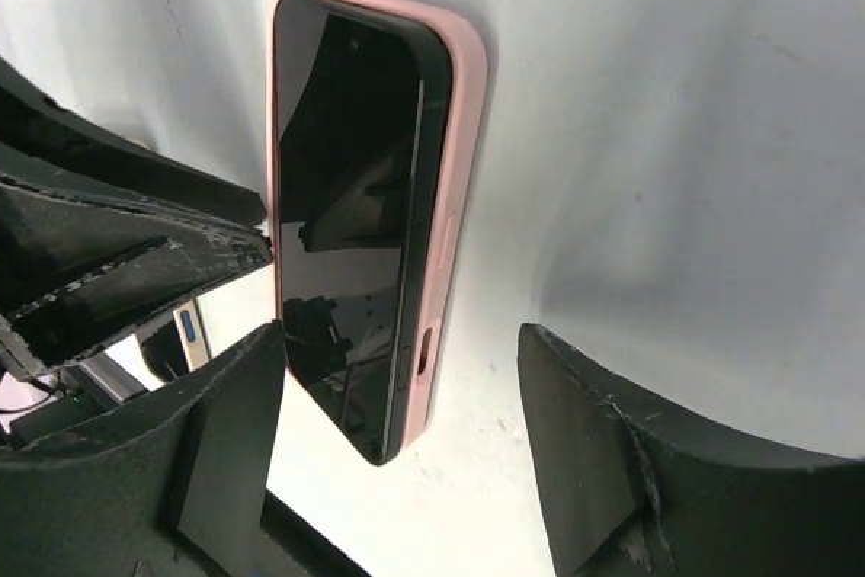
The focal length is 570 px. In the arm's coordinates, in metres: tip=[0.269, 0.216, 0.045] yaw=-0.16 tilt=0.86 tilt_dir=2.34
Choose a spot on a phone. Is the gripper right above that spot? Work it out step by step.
Phone: pixel (375, 76)
Going straight down, the gripper lands at: (469, 296)
Gap right in the image: about -0.015 m
Gap up in the image: about 0.063 m
Image right, in the arm's axes = (cos(yaw), sin(yaw)) = (cos(-0.16), sin(-0.16)) = (0.987, -0.159)
Image up, in the arm's axes = (-sin(yaw), cos(yaw)) = (0.159, 0.987)
Move = gap right * image right + gap up * image up = -0.015 * (0.987, -0.159) + 0.063 * (0.159, 0.987) = (-0.005, 0.065) m
Target = tip + move = (0.269, 0.216) + (-0.005, 0.065) = (0.264, 0.281) m
Distance to move = sqrt((-0.005)^2 + 0.065^2) = 0.065 m
Lined up (within 0.02 m)? 0.065 >= 0.02, so no
